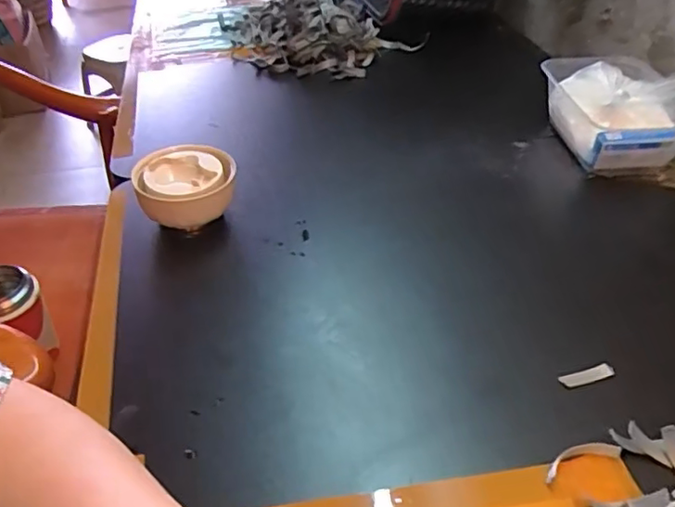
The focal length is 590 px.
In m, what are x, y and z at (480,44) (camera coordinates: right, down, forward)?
(0.223, -0.327, 0.946)

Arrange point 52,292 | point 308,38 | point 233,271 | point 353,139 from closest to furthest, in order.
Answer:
1. point 233,271
2. point 353,139
3. point 308,38
4. point 52,292

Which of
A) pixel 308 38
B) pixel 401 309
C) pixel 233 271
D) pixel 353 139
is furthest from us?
pixel 308 38

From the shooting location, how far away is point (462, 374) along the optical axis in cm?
41.6

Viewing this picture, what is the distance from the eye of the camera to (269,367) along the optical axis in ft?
1.375

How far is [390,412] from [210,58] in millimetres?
685

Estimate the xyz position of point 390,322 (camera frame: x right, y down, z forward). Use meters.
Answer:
(0.039, 0.052, 0.447)

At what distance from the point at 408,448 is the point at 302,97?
1.800 ft

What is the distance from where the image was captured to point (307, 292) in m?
0.481

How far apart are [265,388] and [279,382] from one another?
0.035ft

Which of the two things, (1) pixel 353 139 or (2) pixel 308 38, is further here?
(2) pixel 308 38

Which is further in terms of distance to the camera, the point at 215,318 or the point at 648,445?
the point at 215,318

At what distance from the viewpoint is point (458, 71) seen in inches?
34.90

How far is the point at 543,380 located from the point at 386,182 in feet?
0.903

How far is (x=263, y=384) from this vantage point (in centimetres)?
40.7

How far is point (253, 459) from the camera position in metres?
0.364

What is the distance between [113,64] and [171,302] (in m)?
1.896

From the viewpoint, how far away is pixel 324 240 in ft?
1.750

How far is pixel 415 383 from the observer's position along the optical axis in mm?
408

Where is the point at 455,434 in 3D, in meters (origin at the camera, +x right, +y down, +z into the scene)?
(0.074, 0.113, 0.379)

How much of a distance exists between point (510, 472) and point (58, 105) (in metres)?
0.856

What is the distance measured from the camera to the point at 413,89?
83.2 centimetres

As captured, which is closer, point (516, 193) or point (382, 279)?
point (382, 279)
